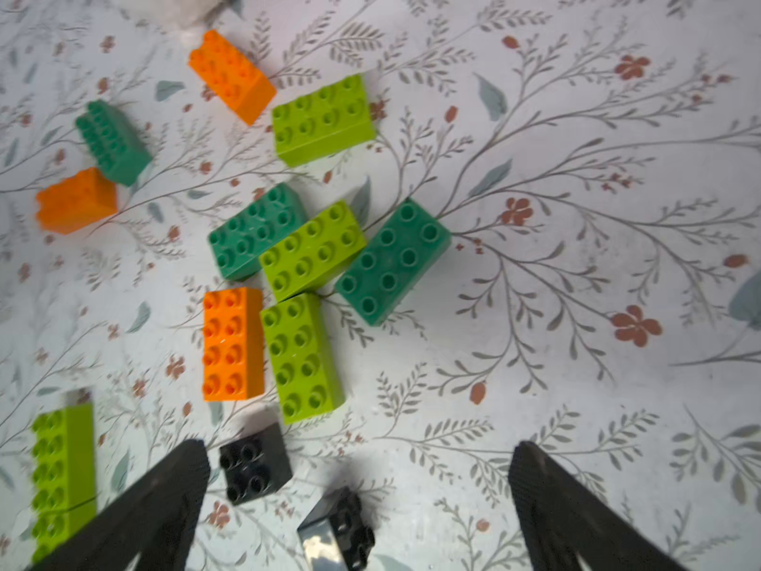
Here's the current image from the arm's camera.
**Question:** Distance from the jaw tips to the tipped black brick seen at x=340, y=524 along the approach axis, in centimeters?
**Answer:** Approximately 2.9cm.

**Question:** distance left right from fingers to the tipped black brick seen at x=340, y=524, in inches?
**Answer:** 0.4in left, roughly.

